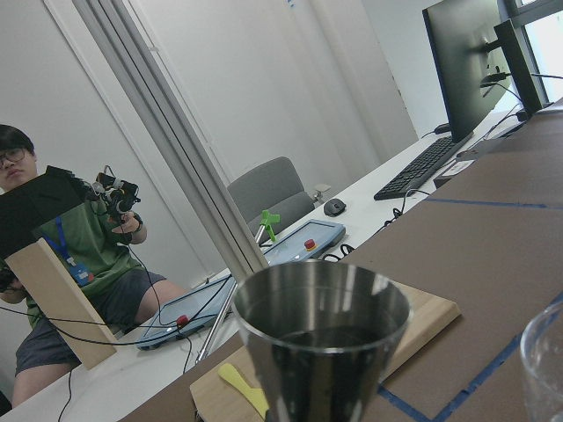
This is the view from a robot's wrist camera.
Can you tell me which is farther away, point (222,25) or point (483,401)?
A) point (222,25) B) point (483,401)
A) point (222,25)

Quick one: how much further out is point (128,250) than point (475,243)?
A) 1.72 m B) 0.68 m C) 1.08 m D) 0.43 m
C) 1.08 m

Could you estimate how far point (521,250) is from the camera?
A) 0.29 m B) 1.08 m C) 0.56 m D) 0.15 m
C) 0.56 m

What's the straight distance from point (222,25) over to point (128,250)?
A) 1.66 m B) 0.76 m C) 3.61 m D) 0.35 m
A) 1.66 m

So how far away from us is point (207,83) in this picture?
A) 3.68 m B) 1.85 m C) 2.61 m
C) 2.61 m

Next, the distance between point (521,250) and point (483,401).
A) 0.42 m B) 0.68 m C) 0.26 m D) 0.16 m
C) 0.26 m

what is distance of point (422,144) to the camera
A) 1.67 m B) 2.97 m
A) 1.67 m

